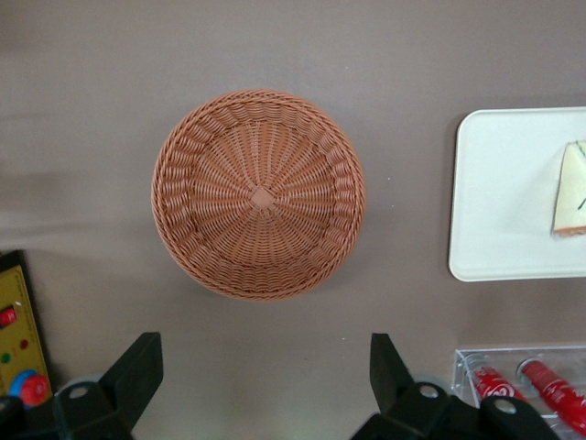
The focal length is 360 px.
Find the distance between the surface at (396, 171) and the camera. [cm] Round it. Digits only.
54
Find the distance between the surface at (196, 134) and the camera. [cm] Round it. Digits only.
49
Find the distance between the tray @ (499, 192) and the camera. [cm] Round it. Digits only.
55
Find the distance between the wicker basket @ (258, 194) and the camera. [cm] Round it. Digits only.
53
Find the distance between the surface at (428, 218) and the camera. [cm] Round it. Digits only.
56
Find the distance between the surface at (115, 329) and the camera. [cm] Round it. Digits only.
58
